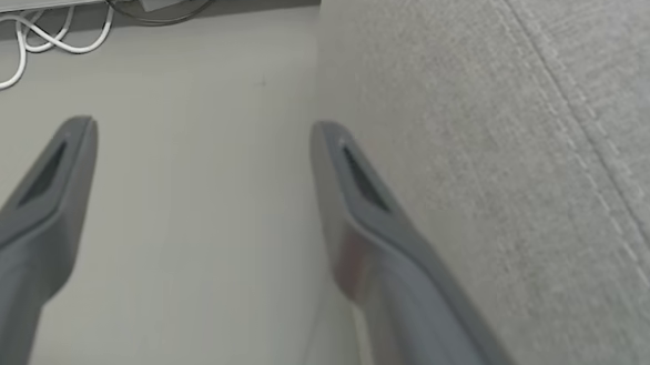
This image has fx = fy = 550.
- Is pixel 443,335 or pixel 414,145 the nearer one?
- Pixel 443,335
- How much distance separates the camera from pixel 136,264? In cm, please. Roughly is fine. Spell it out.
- Fifty centimetres
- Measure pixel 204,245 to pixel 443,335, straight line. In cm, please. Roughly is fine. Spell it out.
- Forty-seven centimetres
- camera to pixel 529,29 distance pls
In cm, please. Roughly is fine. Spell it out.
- Twenty centimetres
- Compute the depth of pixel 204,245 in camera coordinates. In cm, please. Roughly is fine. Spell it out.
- Fifty-two centimetres
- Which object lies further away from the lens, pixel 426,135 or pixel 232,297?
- Pixel 232,297
